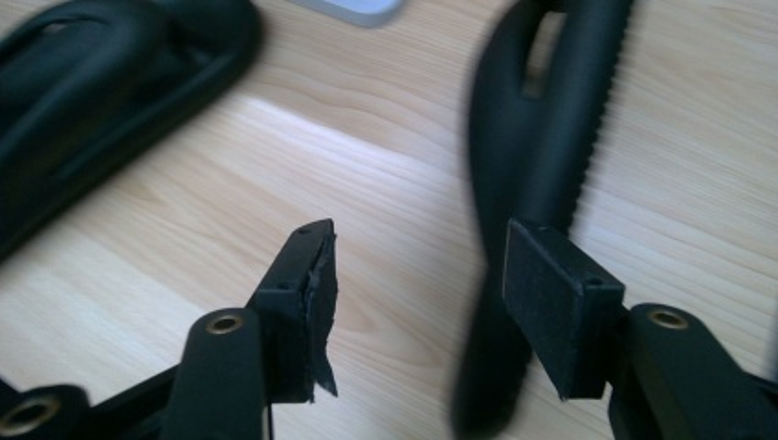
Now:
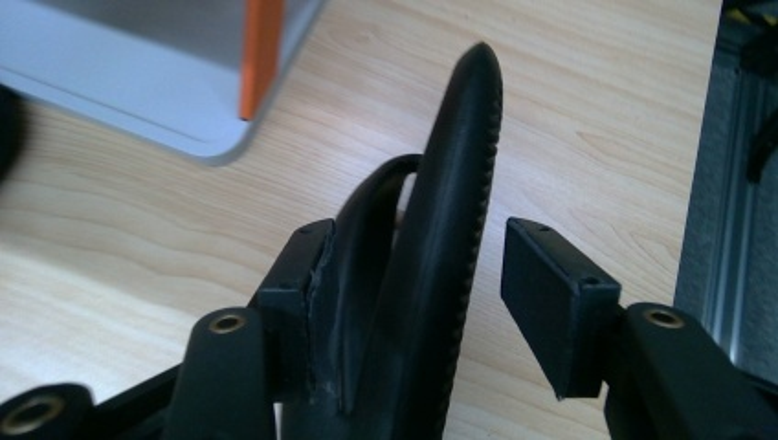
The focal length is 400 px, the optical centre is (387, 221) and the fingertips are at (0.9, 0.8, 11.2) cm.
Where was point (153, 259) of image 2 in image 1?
[321, 93]
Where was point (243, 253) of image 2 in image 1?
[394, 93]
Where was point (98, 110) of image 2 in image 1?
out of view
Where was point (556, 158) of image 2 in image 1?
[691, 29]
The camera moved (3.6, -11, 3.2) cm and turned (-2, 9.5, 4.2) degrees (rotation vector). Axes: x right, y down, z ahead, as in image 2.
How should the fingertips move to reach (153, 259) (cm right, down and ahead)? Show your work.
In image 1: (321, 93)
Lens distortion: small
Corrected for the turn = (321, 93) rotated by (2, -9.5, -4.2) degrees = (239, 79)
Disparity in y = 79 - 259 = -180 px
Pixels from centre = 79 - 221 = -142 px
Depth = (focal length * move down - pixels from centre * move ahead) / disparity = (400 * (-11) - (-142) * 3.2) / (-180) = (-4400 - (-454.4)) / (-180) = -3945.6 / (-180) = 21.9 cm
Right of the camera = (x - centre x) * depth / focal length = (153 - 387) * 21.9 / 400 = -12.8 cm
Down from the camera = (y - centre y) * depth / focal length = (259 - 221) * 21.9 / 400 = 2.1 cm
Offset = (right, down, depth) - fingertips = (-12.8, 2.1, 21.9) - (0.9, 0.8, 11.2) = (-13.7, 1.3, 10.7) cm
Between the fingers? no
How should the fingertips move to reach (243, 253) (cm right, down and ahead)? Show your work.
In image 1: (394, 93)
Lens distortion: small
Corrected for the turn = (394, 93) rotated by (2, -9.5, -4.2) degrees = (317, 78)
Disparity in y = 78 - 253 = -175 px
Pixels from centre = 78 - 221 = -143 px
Depth = (focal length * move down - pixels from centre * move ahead) / disparity = (400 * (-11) - (-143) * 3.2) / (-175) = (-4400 - (-457.6)) / (-175) = -3942.4 / (-175) = 22.5 cm
Right of the camera = (x - centre x) * depth / focal length = (243 - 387) * 22.5 / 400 = -8.1 cm
Down from the camera = (y - centre y) * depth / focal length = (253 - 221) * 22.5 / 400 = 1.8 cm
Offset = (right, down, depth) - fingertips = (-8.1, 1.8, 22.5) - (0.9, 0.8, 11.2) = (-9.0, 1.0, 11.3) cm
Between the fingers? no
